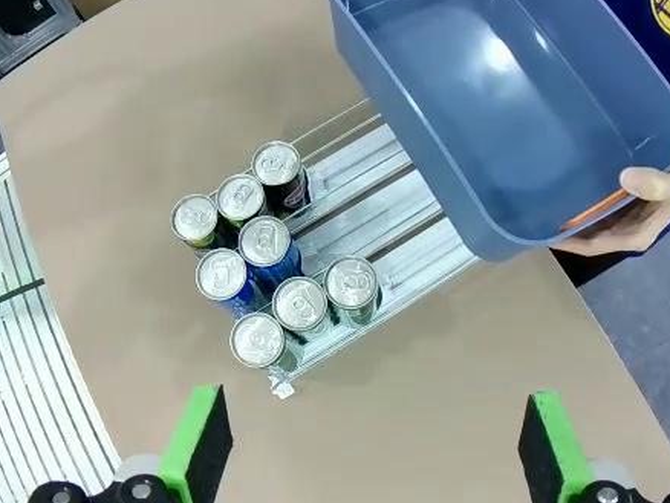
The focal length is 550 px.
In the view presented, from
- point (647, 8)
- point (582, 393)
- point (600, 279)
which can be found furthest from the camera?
point (600, 279)

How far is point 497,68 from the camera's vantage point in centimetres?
46.5

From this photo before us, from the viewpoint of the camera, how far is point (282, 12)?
0.784m

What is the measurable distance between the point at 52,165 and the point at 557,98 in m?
0.686

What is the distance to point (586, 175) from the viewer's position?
431 mm

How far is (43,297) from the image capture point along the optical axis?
825mm

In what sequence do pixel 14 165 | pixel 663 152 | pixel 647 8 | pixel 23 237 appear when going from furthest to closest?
pixel 23 237, pixel 14 165, pixel 647 8, pixel 663 152

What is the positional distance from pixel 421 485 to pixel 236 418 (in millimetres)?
231

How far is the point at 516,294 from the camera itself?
0.645 meters

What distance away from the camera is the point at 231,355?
0.651 metres

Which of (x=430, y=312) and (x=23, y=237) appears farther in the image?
(x=23, y=237)

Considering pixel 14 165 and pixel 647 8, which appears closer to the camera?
pixel 647 8

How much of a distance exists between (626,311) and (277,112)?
128.2cm

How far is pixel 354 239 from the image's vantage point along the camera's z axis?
67.3 centimetres

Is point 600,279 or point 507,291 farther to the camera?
point 600,279

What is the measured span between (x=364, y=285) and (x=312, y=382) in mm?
177

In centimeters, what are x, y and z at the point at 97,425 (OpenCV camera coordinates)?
(-36.8, 26.6, 76.8)

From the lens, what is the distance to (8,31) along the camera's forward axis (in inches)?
67.87

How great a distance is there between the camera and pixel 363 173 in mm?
696

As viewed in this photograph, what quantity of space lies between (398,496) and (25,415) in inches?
23.99

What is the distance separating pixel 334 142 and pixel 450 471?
43.5 cm

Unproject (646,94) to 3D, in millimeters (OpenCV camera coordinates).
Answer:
(250, -128, 385)

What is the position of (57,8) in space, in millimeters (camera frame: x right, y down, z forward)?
(-1000, -862, 1670)
